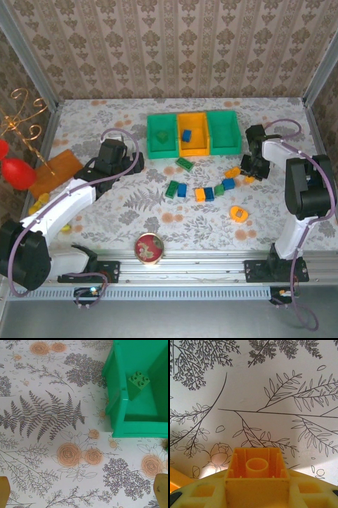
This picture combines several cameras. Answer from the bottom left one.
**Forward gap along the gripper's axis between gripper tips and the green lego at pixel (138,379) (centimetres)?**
20.9cm forward.

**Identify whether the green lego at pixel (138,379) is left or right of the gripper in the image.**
Right, as far as I can tell.

